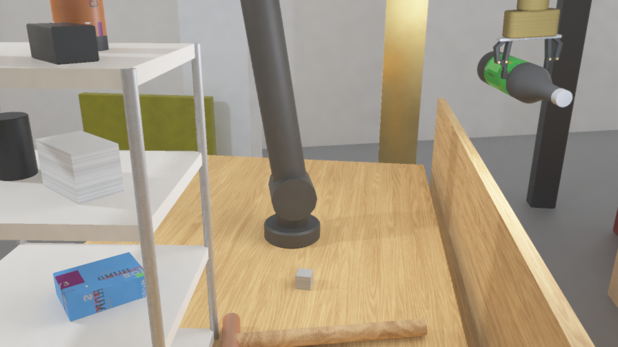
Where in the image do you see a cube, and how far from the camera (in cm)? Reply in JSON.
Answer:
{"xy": [304, 279], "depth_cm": 88.5}

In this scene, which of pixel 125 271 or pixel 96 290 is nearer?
pixel 96 290

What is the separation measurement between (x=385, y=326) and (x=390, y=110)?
1.84 m

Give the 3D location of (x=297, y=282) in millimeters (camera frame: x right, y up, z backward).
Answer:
(-20, -190, -890)

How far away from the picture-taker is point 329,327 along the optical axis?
0.75m

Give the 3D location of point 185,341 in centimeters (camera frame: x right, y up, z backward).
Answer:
(-17.6, -24.0, -73.4)

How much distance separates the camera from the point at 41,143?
20.62 inches

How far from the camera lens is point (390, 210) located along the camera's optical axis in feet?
4.02

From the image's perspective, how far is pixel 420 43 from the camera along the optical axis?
7.783 feet

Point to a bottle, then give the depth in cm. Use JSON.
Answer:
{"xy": [522, 80], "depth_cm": 99.5}

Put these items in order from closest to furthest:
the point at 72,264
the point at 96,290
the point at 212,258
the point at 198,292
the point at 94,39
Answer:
the point at 94,39 → the point at 96,290 → the point at 72,264 → the point at 212,258 → the point at 198,292

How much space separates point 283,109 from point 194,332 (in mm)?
429

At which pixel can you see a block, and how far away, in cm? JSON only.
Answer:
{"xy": [80, 166], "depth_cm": 49.1}

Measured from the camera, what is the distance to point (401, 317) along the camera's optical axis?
81.9cm

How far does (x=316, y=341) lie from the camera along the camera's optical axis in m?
0.74

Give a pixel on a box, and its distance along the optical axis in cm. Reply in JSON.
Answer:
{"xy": [99, 286], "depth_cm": 56.2}

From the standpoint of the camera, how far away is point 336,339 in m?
0.74

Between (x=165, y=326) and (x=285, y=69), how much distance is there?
0.55 meters

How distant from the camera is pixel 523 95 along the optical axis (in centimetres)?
100.2

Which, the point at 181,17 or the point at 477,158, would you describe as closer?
the point at 477,158

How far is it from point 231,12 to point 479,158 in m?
1.52
